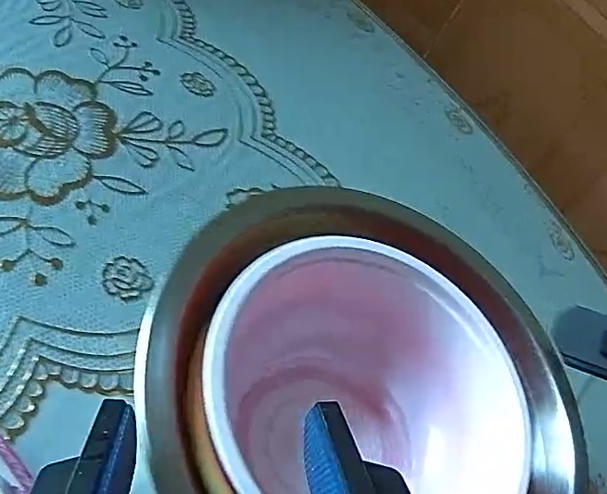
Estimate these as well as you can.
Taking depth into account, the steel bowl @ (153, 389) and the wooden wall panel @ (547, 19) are 110.2 centimetres apart.
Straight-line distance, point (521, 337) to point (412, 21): 112.8 centimetres.
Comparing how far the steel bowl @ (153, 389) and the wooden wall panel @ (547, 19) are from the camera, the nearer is the steel bowl.
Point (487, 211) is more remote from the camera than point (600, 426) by 7.3 centimetres.
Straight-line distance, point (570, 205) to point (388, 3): 59.6 centimetres.
